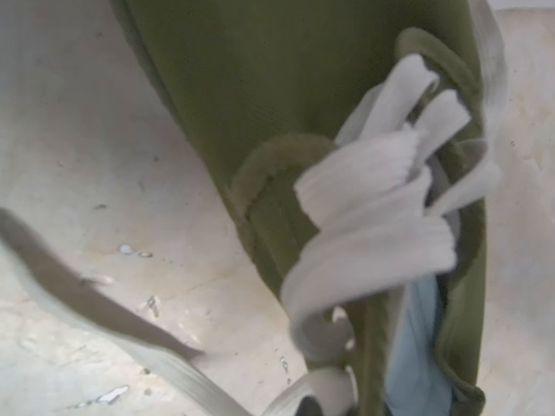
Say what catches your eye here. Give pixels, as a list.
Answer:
- light blue insole (417, 363)

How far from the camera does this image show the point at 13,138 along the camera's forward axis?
10.5 centimetres

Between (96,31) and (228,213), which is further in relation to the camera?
(228,213)

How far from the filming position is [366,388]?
0.234ft

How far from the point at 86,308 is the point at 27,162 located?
0.045m

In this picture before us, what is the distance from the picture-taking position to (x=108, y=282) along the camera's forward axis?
0.125 meters

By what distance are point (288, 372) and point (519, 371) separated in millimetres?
245

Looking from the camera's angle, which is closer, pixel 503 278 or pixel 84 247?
pixel 84 247

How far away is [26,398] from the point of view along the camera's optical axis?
0.411ft

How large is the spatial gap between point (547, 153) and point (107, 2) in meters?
0.252

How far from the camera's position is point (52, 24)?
0.329 feet

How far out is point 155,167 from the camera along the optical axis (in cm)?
12.0

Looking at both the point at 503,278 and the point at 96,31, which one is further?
the point at 503,278

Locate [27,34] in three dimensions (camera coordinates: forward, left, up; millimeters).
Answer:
(99, 61, 41)

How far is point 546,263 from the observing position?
25.5cm

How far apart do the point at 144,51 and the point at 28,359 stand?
3.70 inches

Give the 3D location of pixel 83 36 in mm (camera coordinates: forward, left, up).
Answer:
(103, 50, 43)

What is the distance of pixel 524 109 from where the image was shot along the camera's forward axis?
19.1cm
